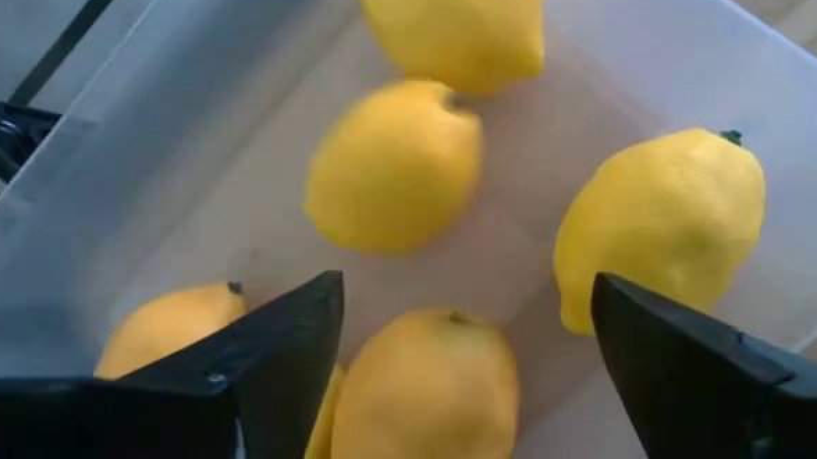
1. State the distance between the gripper fingertips and the yellow lemon @ (453, 7). Roughly is fine. Tell me briefly.
8 cm, roughly.
